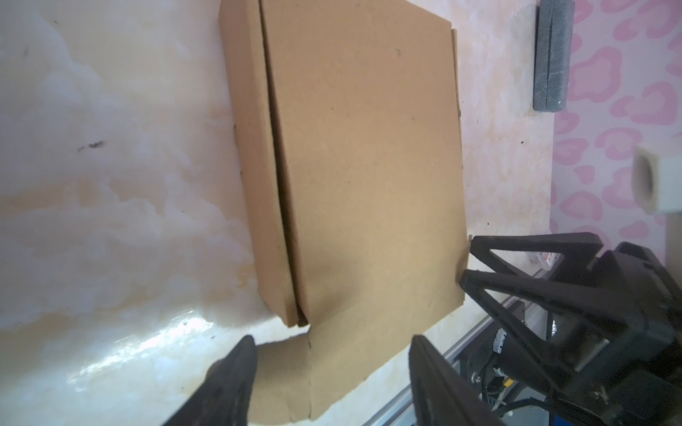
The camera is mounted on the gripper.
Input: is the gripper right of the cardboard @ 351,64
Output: No.
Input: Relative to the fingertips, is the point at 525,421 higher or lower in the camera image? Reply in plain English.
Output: The point at 525,421 is lower in the camera image.
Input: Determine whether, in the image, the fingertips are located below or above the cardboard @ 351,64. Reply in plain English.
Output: In the image, the fingertips are below the cardboard @ 351,64.
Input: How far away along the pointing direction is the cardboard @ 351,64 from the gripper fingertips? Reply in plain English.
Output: The approach depth from the fingertips to the cardboard @ 351,64 is about 0.077 metres.
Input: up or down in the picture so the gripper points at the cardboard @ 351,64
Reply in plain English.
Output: As shown by the wrist cam, the gripper reaches the cardboard @ 351,64 in aim by moving up.
